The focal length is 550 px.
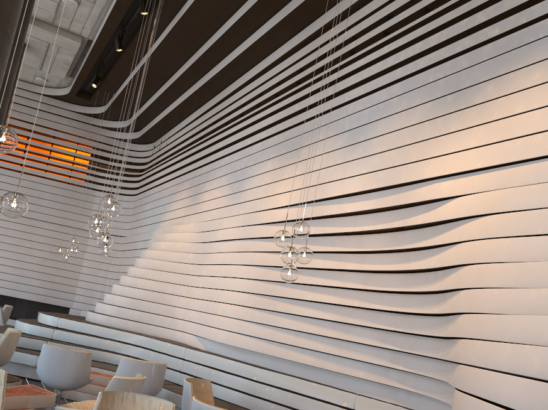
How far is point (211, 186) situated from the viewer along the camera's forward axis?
913cm

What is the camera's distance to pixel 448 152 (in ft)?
15.0

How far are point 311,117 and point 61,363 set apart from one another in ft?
13.3

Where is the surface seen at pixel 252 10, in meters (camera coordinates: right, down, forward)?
(-0.30, -2.65, 7.81)

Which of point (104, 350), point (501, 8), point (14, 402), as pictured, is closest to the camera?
point (501, 8)

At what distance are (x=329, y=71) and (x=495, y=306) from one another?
3897 mm

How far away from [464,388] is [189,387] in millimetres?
2632

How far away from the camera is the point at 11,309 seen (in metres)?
11.6

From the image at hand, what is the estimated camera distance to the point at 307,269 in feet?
20.8

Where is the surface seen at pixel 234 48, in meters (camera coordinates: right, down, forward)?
(-0.62, -2.46, 8.96)

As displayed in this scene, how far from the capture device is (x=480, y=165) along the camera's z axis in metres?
4.23

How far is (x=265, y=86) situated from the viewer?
8504mm

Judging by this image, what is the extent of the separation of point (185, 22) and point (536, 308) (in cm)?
710

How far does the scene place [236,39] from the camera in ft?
28.4

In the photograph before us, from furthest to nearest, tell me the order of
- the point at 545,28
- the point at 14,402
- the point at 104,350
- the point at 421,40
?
the point at 104,350 → the point at 421,40 → the point at 14,402 → the point at 545,28

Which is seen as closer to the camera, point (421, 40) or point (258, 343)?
point (421, 40)

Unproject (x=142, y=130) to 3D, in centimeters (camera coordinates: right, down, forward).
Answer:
(-326, -184, 1379)

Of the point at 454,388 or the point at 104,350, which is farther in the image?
the point at 104,350

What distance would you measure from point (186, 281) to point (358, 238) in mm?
3925

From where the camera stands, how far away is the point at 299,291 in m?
6.42

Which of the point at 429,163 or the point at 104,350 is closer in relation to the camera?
the point at 429,163

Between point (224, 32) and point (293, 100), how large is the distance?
6.55 feet

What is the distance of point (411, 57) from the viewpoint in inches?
212
